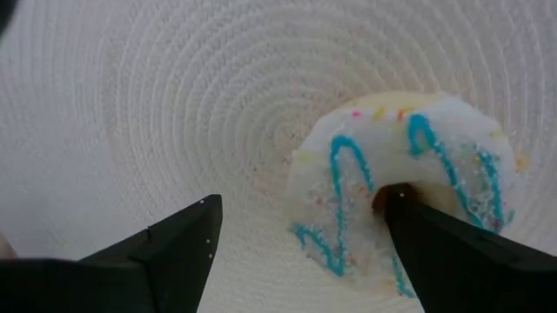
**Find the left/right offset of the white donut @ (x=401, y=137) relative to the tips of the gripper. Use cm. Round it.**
Right 3 centimetres.

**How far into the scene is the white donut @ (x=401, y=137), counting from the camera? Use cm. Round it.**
9 centimetres.

